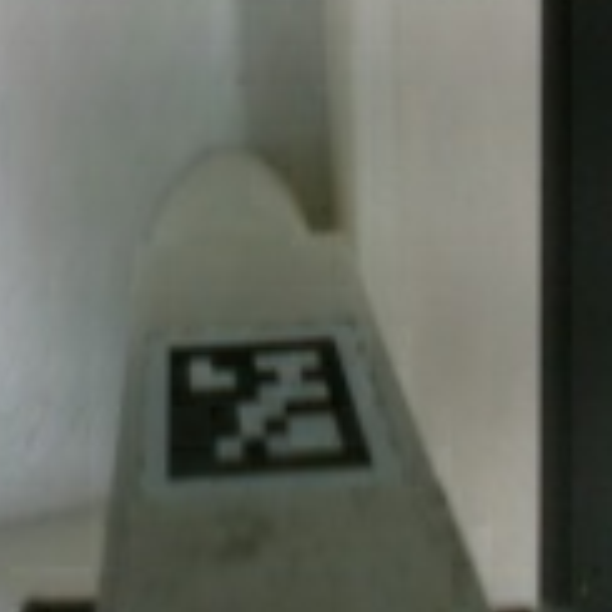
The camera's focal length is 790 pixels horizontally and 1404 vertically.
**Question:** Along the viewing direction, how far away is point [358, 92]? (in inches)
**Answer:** I'd say 4.5 in.

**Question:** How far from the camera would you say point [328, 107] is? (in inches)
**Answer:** Looks like 5.5 in.

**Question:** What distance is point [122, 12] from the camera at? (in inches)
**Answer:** Its depth is about 5.2 in.

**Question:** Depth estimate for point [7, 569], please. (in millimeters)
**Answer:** The camera is 135 mm from point [7, 569].

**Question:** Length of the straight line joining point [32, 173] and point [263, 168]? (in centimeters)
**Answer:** Just about 4.0 cm.

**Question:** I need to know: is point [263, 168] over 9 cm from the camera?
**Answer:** yes

